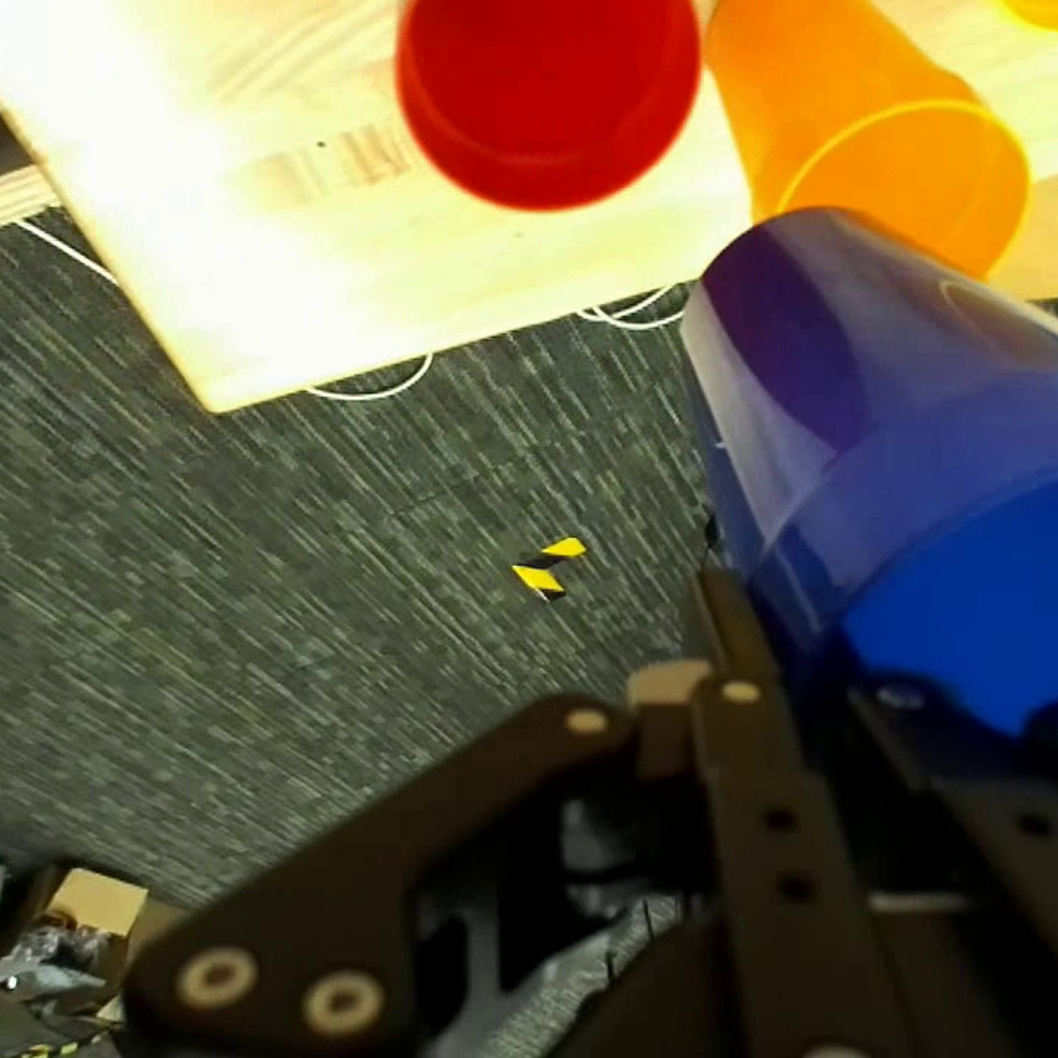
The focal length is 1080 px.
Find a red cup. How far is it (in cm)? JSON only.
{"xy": [542, 83], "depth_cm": 35.8}
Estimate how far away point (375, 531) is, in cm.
210.1
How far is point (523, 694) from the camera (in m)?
2.588
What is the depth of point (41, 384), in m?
1.759
